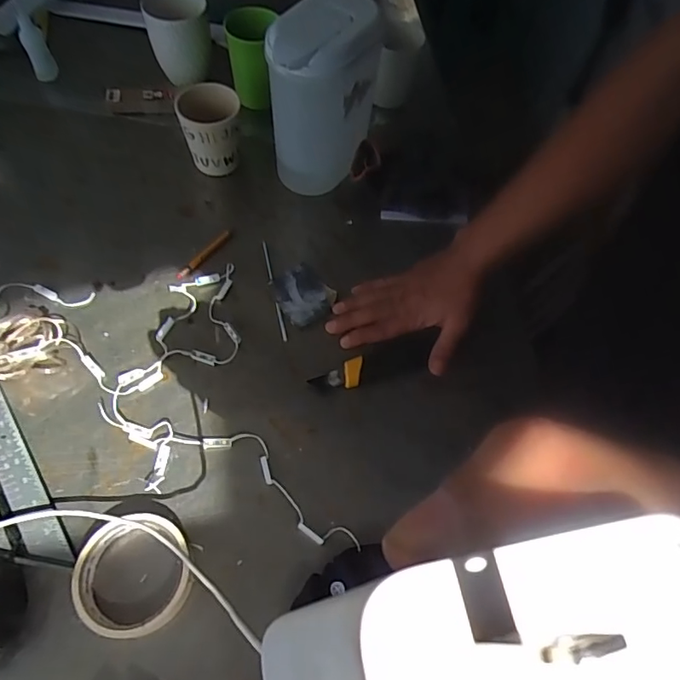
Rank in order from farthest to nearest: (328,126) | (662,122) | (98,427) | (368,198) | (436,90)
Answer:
(436,90) > (368,198) > (328,126) > (98,427) > (662,122)

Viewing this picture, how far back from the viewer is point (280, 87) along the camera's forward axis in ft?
1.760

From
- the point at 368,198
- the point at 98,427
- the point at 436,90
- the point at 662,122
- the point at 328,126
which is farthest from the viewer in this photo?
the point at 436,90

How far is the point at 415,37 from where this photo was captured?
2.210 ft

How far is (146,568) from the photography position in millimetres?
440

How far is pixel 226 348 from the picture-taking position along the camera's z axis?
54.0cm

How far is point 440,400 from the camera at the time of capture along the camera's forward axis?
0.533m

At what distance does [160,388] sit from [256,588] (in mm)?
214

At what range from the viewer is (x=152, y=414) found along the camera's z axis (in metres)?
0.513

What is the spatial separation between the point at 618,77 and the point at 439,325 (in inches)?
10.33

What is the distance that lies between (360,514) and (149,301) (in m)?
0.324

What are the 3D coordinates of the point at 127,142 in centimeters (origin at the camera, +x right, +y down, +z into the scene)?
(-29.5, -27.4, 71.4)

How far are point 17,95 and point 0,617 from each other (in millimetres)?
704

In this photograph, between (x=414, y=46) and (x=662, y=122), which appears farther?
(x=414, y=46)

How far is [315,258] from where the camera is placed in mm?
614

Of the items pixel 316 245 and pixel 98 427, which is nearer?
pixel 98 427

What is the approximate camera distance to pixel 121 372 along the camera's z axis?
52.4cm

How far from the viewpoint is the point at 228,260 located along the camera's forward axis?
0.605 meters

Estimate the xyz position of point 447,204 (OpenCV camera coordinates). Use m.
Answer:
(0.139, -0.174, 0.662)

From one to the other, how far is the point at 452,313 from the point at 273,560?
0.290m

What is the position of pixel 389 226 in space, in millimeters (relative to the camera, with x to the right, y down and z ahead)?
(63, -143, 647)

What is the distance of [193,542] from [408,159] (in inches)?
20.37

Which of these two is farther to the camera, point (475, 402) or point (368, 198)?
point (368, 198)
